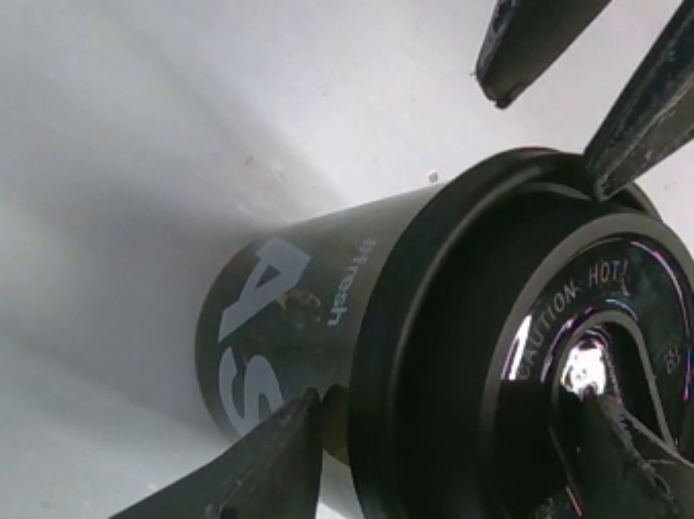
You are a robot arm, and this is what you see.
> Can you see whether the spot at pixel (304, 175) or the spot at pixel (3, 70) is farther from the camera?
the spot at pixel (304, 175)
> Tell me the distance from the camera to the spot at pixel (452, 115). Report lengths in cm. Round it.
27cm
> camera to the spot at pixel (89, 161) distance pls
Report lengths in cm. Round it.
20cm
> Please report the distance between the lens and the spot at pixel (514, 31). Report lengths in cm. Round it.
15cm
